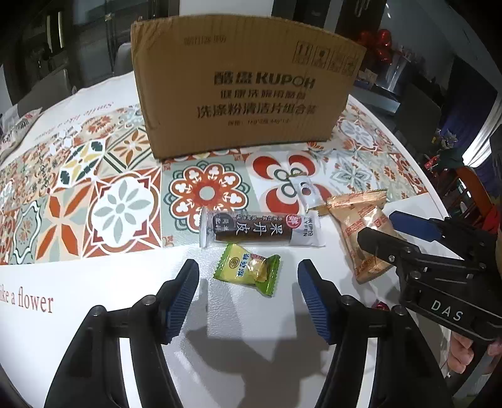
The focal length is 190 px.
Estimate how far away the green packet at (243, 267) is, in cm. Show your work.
Actual span ≈ 4.5 cm
Endpoints: (219, 261), (276, 276)
Apparent span = √((276 - 219)² + (276 - 261)²) = 59 px
Distance = focal length × actual span / apparent span = 190 × 4.5 / 59 = 14.5 cm
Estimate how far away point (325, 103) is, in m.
0.187
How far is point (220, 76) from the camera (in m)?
0.133
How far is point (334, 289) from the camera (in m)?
0.084
